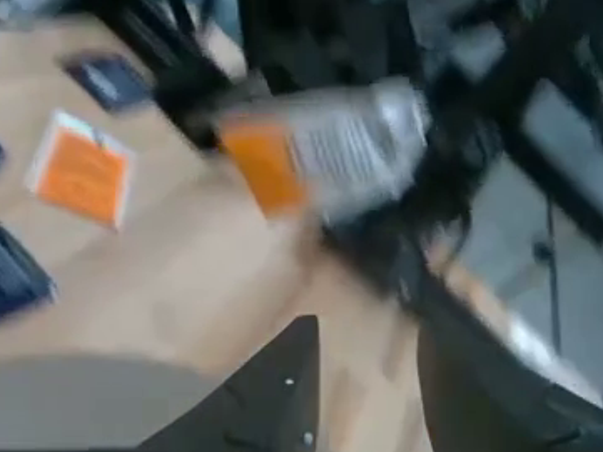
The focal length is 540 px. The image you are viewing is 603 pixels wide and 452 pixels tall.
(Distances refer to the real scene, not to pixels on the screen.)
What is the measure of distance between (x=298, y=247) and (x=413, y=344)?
0.493 ft

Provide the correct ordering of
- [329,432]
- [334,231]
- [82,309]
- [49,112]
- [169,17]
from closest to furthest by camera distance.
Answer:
1. [82,309]
2. [329,432]
3. [49,112]
4. [334,231]
5. [169,17]

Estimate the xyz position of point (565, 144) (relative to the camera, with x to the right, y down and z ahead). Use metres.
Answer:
(0.463, -0.143, 0.934)

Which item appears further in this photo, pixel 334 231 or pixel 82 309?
pixel 334 231

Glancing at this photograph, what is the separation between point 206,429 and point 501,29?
281 mm

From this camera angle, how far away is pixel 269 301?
446 mm

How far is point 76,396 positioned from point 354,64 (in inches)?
9.05

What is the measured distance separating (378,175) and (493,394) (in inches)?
5.51

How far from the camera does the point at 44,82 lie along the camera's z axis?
1.478 feet

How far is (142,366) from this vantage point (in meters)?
0.34

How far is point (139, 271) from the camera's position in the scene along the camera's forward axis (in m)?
0.38

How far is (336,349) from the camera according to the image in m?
0.46

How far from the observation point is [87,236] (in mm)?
376

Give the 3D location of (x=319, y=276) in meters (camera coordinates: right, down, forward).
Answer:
(0.018, 0.047, 0.510)

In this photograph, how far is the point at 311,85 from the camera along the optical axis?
0.807ft

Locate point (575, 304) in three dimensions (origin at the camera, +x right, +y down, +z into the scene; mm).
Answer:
(1760, 504, 3379)

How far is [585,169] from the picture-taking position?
0.92 metres

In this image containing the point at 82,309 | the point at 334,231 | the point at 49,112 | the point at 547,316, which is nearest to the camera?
the point at 82,309

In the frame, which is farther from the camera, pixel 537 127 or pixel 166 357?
pixel 537 127

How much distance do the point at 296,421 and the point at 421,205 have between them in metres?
0.46

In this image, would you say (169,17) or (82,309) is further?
(169,17)

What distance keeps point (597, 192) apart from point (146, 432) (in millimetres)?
824

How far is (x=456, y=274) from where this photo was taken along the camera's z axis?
67.8cm
